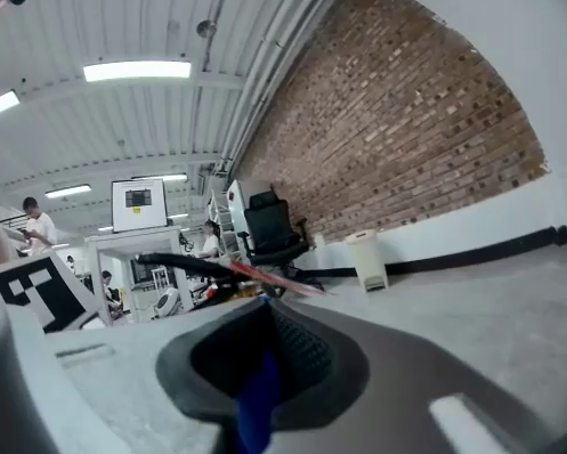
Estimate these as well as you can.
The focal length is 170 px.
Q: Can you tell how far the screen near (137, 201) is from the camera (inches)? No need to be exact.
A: about 41 in
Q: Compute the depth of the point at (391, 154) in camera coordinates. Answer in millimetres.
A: about 1123 mm
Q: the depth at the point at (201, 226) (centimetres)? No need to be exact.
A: about 513 cm
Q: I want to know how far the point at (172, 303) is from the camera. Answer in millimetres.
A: about 1471 mm
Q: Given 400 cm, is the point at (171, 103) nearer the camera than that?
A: yes
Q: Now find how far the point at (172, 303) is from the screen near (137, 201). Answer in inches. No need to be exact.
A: about 42 in
